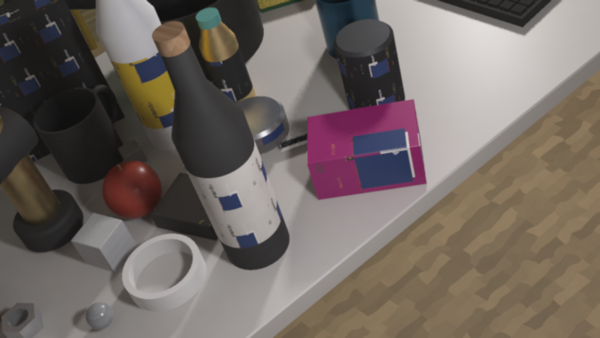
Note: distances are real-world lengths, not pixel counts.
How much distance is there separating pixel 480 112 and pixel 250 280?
13.92 inches

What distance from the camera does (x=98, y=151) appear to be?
3.377ft

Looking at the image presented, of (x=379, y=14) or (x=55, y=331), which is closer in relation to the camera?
(x=55, y=331)

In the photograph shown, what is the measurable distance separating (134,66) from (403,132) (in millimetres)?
337

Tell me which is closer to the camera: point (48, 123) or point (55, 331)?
point (55, 331)

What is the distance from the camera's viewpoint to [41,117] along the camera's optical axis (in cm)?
104.0

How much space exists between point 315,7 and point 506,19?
300mm

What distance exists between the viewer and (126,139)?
1.101m

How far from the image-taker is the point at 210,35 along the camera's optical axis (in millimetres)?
1015

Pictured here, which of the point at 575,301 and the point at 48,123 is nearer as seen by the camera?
the point at 48,123

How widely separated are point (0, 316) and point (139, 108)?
0.304 m

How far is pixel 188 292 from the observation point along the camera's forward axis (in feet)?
2.849

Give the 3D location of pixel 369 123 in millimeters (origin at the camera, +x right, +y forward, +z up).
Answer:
(80, 913, 52)

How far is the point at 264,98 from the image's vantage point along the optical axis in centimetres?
103.7

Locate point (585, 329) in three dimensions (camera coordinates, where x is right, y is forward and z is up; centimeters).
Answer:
(63.9, 176.4, -35.9)

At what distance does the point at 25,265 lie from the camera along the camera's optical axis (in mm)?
973

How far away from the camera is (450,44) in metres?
1.082

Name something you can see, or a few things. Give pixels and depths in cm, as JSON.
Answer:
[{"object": "box", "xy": [365, 150], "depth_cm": 88.3}, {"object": "can", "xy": [369, 64], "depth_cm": 94.1}, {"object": "nut", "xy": [19, 316], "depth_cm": 90.3}]
